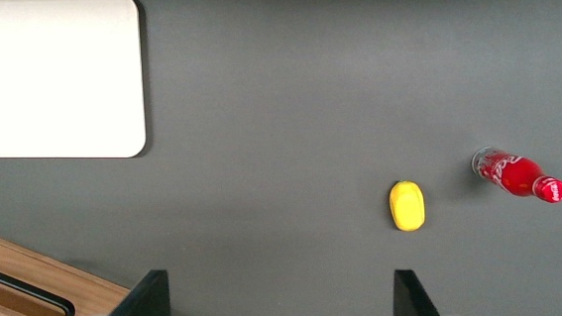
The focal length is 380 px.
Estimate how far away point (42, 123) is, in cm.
63.9
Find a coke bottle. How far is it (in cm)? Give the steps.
Pixel: (517, 174)
Edges: (513, 193), (525, 157)
Size in the image = √((525 − 513)² + (193 − 157)²) = 38 px
Real size ≈ 5.1 cm
Distance = focal length × real size ÷ size in the image = 380 × 5.1 ÷ 38 = 51.0 cm
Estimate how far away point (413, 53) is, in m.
0.590
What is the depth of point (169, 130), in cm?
62.8
